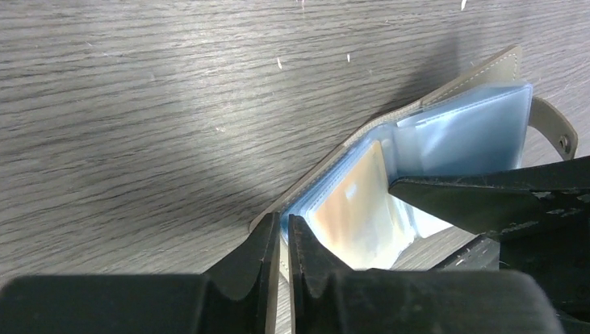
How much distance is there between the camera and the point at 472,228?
0.641 feet

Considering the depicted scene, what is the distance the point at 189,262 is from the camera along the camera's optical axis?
0.135 meters

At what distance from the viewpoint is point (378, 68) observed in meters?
0.160

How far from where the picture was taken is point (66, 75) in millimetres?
91

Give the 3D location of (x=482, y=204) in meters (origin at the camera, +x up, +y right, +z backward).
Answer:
(-0.019, 0.094, -0.175)

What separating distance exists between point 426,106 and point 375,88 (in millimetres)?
30

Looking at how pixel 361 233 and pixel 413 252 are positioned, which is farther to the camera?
pixel 413 252

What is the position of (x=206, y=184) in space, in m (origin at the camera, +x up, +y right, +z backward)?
(-0.006, -0.033, -0.127)

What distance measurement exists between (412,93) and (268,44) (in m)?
0.091

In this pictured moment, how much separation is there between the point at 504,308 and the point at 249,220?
4.77 inches

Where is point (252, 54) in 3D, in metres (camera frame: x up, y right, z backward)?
(0.039, -0.015, -0.121)

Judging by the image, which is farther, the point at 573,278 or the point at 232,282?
the point at 573,278

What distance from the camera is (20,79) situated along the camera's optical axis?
0.085m

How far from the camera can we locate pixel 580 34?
0.932 feet

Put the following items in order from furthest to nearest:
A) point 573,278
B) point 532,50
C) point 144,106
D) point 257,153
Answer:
point 532,50 > point 573,278 > point 257,153 > point 144,106

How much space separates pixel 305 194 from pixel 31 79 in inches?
4.15

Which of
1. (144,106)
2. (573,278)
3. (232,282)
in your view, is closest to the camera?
(232,282)

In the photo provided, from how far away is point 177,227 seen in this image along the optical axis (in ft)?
0.415

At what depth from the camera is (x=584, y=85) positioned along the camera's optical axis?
33.6 centimetres

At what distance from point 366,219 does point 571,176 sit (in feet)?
0.303

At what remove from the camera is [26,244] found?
0.322 feet
